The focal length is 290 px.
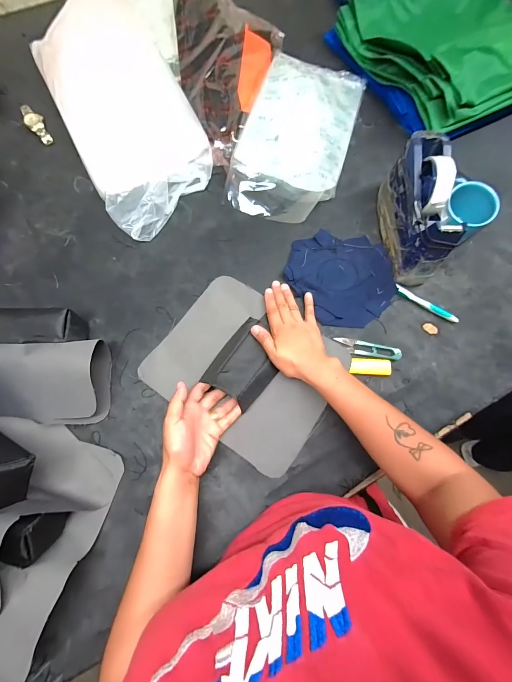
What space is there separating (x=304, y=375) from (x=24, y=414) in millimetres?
396

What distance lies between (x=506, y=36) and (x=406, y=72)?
0.735 feet

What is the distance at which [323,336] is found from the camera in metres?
0.474

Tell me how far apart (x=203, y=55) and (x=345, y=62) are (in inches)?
12.32

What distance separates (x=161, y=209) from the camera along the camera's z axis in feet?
1.717

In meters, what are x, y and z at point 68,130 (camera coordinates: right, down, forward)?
(-0.357, -0.403, 0.559)

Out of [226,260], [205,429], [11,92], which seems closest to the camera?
[205,429]

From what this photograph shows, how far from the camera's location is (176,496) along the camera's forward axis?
1.109 feet

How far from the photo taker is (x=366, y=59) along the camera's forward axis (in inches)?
24.28

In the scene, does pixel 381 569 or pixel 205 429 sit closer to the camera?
pixel 381 569

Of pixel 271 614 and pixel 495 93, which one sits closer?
pixel 271 614

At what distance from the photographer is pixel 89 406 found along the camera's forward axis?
397 millimetres

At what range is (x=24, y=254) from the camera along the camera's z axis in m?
0.505

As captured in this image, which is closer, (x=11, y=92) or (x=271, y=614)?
(x=271, y=614)

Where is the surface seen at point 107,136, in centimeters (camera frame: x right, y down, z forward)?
(-27.9, -38.3, 54.8)

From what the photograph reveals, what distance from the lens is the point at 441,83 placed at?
51.6 cm

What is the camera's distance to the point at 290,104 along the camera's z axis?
0.570 m

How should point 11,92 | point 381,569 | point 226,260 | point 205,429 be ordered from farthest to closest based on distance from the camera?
point 11,92, point 226,260, point 205,429, point 381,569

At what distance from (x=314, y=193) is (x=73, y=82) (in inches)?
19.82

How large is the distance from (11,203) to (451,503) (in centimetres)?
79.9

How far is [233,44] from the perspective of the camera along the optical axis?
566 mm

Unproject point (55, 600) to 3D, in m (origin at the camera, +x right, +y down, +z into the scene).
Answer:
(-0.216, 0.279, 0.315)

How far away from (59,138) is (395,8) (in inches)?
29.78
